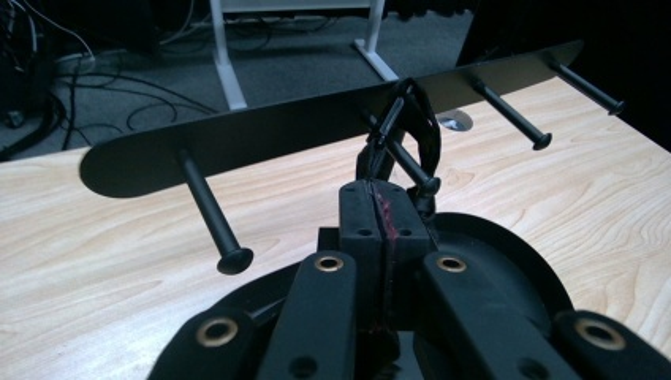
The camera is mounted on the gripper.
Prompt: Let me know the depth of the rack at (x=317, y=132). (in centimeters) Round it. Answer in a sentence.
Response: The rack at (x=317, y=132) sits 12 cm from the camera.

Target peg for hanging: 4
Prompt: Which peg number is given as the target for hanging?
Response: The target peg for hanging is number 4.

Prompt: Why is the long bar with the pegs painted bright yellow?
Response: The bar with the pegs isn't yellow; it's black.

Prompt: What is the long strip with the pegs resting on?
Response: on the table

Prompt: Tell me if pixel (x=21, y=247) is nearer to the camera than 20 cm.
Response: No.

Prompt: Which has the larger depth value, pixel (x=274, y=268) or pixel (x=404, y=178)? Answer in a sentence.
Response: As for pixel (x=274, y=268) and pixel (x=404, y=178), the farther away is pixel (x=404, y=178).

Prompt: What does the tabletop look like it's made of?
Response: It looks like wood, or a wood-grain laminate.

